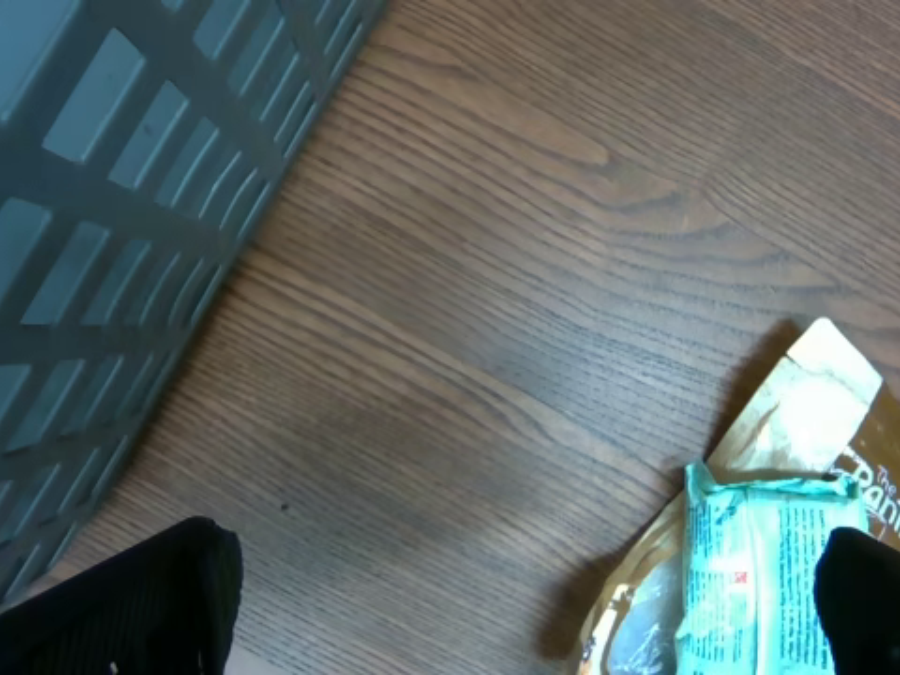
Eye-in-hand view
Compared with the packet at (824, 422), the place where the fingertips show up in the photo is lower.
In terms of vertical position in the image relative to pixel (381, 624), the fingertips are further up.
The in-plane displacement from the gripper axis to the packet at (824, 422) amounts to 13.2 cm to the right and 7.8 cm down.
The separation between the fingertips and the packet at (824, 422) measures 21.6 cm.
